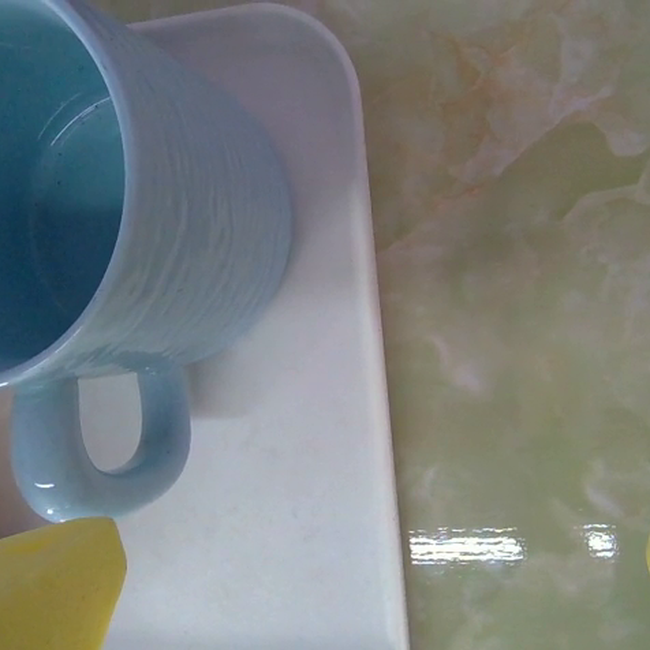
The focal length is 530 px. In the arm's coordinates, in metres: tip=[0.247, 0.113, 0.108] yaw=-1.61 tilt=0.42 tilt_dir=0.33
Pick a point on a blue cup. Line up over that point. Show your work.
Blue cup: pixel (135, 171)
Where the gripper would land: (427, 419)
Offset right in the image ≈ -0.049 m
Offset up in the image ≈ 0.068 m
Image right, in the arm's axes = (cos(yaw), sin(yaw)) = (cos(-1.61), sin(-1.61)) = (-0.039, -0.999)
Image up, in the arm's axes = (-sin(yaw), cos(yaw)) = (0.999, -0.039)
Move = offset right * image right + offset up * image up = -0.049 * (-0.039, -0.999) + 0.068 * (0.999, -0.039) = (0.070, 0.046) m
Goal = tip + move = (0.247, 0.113) + (0.070, 0.046) = (0.317, 0.159) m
Length of the move = sqrt(0.070^2 + 0.046^2) = 0.084 m
Lined up already (within 0.02 m)? 0.084 >= 0.02, so no
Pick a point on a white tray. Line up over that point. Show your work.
White tray: pixel (269, 553)
Where the gripper would land: (427, 419)
Offset right in the image ≈ -0.059 m
Offset up in the image ≈ -0.050 m
Image right, in the arm's axes = (cos(yaw), sin(yaw)) = (cos(-1.61), sin(-1.61)) = (-0.039, -0.999)
Image up, in the arm's axes = (-sin(yaw), cos(yaw)) = (0.999, -0.039)
Move = offset right * image right + offset up * image up = -0.059 * (-0.039, -0.999) + (-0.050) * (0.999, -0.039) = (-0.048, 0.061) m
Goal = tip + move = (0.247, 0.113) + (-0.048, 0.061) = (0.199, 0.174) m
Length of the move = sqrt((-0.048)^2 + 0.061^2) = 0.078 m
Lined up already (within 0.02 m)? 0.078 >= 0.02, so no
